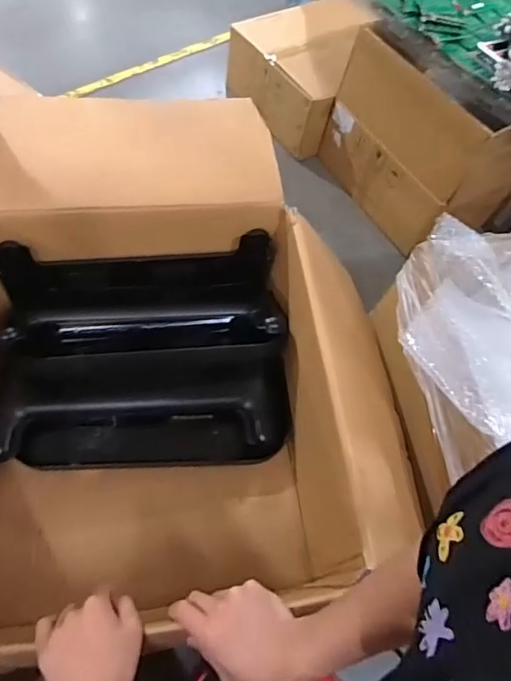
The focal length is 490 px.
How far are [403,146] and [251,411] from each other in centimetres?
83.0

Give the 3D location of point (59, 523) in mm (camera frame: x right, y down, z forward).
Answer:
(-320, 282, 830)

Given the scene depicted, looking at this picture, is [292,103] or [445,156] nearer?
[445,156]

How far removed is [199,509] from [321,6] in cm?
164.0

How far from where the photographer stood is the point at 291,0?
1777 mm

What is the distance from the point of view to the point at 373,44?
116.8 centimetres

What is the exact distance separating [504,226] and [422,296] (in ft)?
3.093

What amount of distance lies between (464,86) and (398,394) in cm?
74.0

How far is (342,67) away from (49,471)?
1292mm

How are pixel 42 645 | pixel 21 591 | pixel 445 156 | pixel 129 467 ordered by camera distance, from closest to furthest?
pixel 42 645 → pixel 21 591 → pixel 129 467 → pixel 445 156

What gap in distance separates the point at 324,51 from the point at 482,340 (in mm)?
1113

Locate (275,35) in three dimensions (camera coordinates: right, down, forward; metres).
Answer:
(0.065, -1.027, 1.490)

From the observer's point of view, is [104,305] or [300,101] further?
[300,101]

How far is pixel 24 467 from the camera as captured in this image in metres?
0.837

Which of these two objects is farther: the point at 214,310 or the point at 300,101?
the point at 300,101

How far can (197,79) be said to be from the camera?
1.764 metres

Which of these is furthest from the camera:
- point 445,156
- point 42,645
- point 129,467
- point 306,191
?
point 306,191

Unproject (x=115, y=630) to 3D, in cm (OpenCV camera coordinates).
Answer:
(-14.1, 27.2, 52.7)

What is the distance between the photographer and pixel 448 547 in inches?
13.24

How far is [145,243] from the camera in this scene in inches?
35.38

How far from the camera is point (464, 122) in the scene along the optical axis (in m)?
1.089

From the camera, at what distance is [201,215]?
2.938ft

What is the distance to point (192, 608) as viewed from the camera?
0.565 metres
